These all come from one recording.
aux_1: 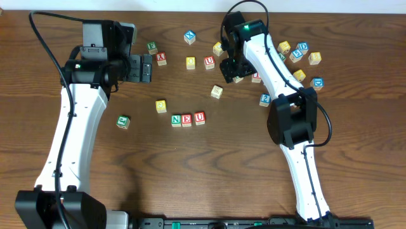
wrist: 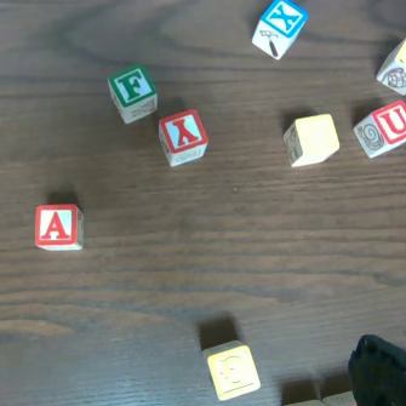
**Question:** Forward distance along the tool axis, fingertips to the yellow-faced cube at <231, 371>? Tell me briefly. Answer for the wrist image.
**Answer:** 12.5 centimeters forward.

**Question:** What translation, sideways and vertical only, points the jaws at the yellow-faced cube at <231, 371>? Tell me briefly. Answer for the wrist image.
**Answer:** About 5.1 centimeters right and 14.0 centimeters down.

